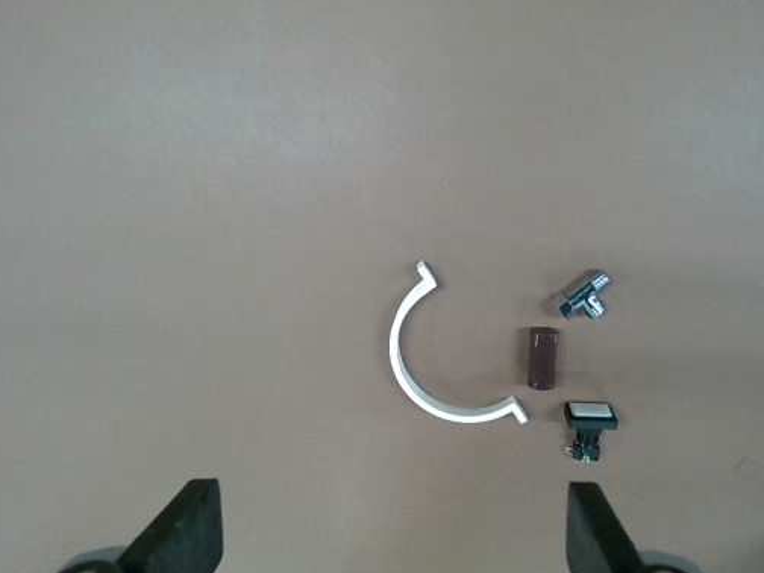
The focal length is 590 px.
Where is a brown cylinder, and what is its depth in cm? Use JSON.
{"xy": [541, 347], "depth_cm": 59.9}
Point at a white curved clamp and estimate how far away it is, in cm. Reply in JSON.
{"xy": [508, 407], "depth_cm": 61.4}
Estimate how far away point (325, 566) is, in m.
0.684
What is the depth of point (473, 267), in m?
0.610
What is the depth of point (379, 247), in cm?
61.1
